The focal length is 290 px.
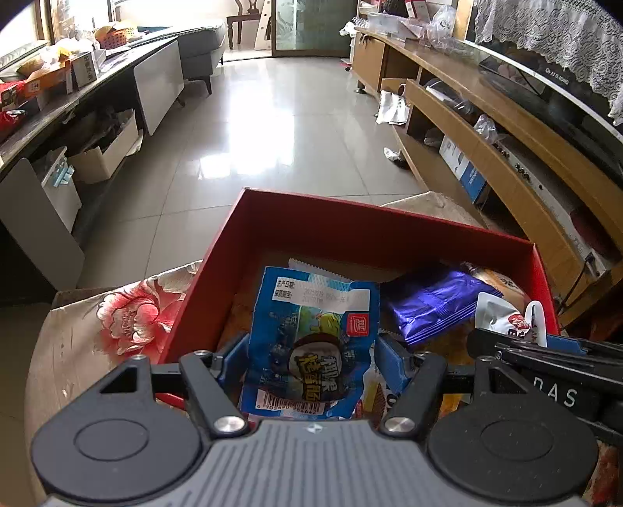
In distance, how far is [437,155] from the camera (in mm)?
711

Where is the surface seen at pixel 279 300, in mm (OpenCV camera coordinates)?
(-15, 13, 127)

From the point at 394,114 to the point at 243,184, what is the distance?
528 mm

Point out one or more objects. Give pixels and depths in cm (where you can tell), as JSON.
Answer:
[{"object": "red box", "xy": [351, 222], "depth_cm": 24.1}, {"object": "floral cloth", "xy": [129, 312], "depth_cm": 23.3}, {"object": "blue snack packet", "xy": [312, 332], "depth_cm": 13.1}, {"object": "cardboard box", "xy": [105, 156], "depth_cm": 55.3}, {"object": "purple packet", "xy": [432, 308], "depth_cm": 18.5}, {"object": "dark counter", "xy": [80, 94]}]

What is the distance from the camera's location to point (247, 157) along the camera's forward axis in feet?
2.872

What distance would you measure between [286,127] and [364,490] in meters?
1.153

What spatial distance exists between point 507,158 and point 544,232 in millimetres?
168

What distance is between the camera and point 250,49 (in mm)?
2151

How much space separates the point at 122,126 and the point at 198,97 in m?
0.834

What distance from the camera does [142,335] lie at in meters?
0.221

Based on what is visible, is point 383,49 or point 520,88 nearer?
point 520,88

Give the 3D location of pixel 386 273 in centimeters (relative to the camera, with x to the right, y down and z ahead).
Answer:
(6.9, 0.3, 26.9)

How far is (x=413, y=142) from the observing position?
2.440ft

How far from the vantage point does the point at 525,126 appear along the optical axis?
0.321m

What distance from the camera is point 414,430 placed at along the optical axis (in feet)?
0.188

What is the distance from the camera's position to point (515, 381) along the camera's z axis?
72 mm

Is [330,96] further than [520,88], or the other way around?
[330,96]
